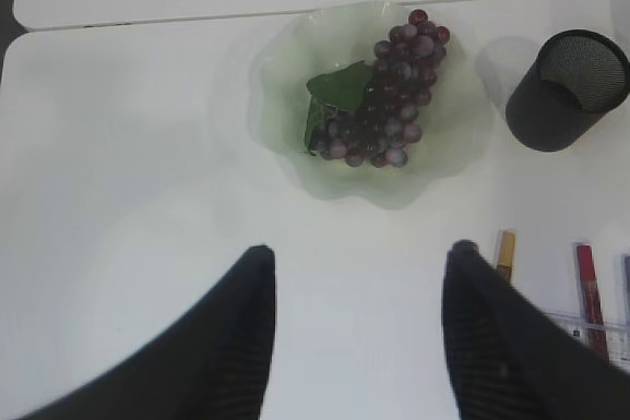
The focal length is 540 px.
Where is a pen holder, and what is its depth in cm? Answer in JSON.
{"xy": [568, 90], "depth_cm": 57.2}
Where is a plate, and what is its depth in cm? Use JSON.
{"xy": [272, 103], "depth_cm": 52.1}
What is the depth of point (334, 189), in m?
0.497
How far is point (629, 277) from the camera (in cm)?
50.5
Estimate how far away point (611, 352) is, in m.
0.484
